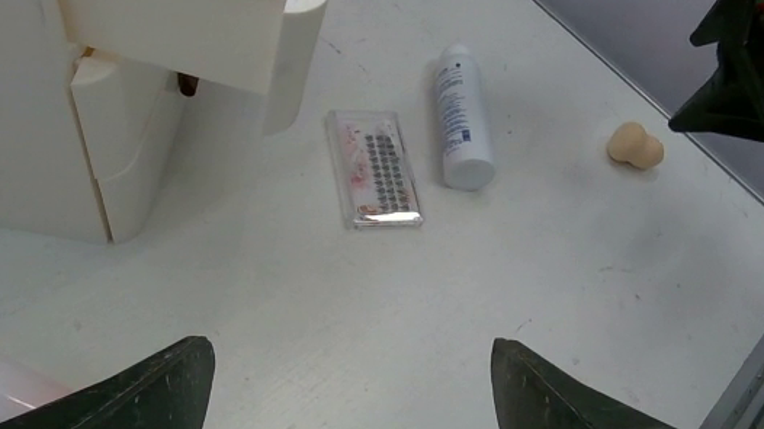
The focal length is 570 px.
the white bottle seen at (469,169) width across:
3.9 centimeters
the drawer seen at (214,6) z-depth:
24.2 centimeters
spatial distance the white bottle seen at (469,169) to the drawer seen at (214,6):
28.6 centimeters
